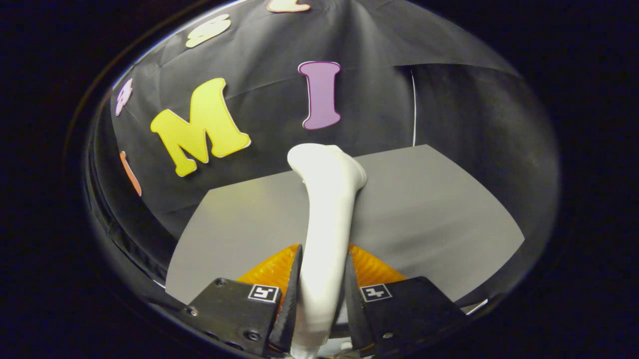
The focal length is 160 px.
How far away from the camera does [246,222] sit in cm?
20.9

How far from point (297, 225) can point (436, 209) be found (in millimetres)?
176

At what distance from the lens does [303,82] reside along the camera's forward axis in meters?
0.437

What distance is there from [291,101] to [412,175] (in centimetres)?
45.7

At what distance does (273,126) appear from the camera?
1.664 feet

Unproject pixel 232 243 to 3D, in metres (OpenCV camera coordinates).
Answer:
(-0.124, 0.096, 0.178)

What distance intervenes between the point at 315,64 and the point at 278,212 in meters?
0.537

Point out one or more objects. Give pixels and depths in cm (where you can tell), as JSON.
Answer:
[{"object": "white garment steamer", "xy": [327, 214]}, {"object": "grey tabletop", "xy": [429, 214], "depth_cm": 15.8}]

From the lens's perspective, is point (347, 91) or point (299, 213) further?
point (347, 91)

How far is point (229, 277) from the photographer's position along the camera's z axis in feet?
0.426

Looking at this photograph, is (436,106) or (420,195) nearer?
(420,195)

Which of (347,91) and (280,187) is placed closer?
(280,187)

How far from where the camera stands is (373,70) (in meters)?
0.415

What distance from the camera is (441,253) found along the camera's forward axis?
112mm

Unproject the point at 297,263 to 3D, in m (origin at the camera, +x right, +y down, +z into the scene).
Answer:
(-0.021, 0.074, 0.110)

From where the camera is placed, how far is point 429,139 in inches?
19.32

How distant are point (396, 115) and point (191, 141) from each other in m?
0.768

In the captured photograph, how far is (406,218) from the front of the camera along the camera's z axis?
0.537ft
